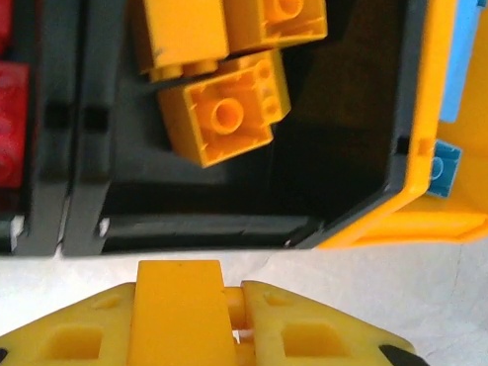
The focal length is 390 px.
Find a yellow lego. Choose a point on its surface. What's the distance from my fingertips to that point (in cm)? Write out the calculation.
Where the fingertips would meet: at (190, 305), depth ≈ 9.3 cm
Yellow lego: at (180, 336), depth ≈ 6.4 cm
Ahead = object depth - fingertip depth = 6.4 - 9.3 = -2.9 cm
Right of the fingertips ≈ -0.2 cm
Down from the fingertips ≈ -0.6 cm
Distance = √(ahead² + right² + down²) = √((-2.9)² + (-0.2)² + (-0.6)²) = 3.0 cm
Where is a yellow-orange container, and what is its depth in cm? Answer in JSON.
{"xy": [435, 98], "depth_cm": 14.4}
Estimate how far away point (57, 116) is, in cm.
10.1
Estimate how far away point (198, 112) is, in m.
0.156
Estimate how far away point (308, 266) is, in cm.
23.3
